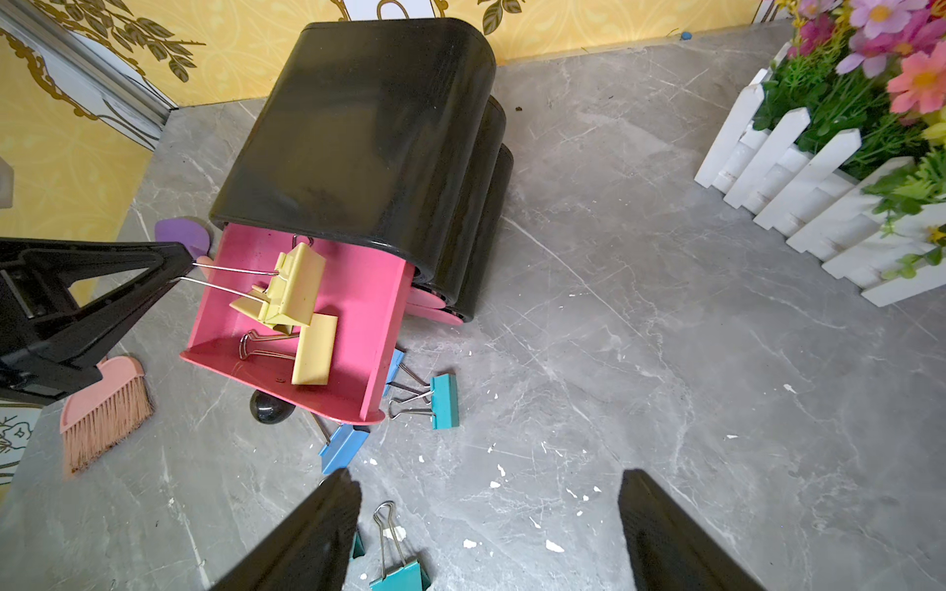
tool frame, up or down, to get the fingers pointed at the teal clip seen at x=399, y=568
Shift down.
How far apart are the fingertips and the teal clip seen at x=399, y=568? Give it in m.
0.307 meters from the fingertips.
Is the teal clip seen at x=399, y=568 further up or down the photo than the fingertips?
The teal clip seen at x=399, y=568 is further down in the photo.
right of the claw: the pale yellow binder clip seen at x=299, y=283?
Nope
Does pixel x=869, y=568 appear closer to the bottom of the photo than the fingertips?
Yep.
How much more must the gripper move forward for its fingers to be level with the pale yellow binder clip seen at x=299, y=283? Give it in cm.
Roughly 14.7 centimeters.
